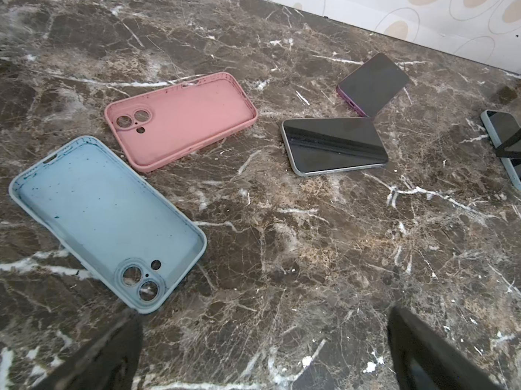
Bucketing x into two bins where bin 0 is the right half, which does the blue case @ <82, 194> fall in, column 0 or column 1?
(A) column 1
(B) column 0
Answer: (A) column 1
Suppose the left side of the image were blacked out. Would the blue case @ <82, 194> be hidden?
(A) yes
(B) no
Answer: (A) yes
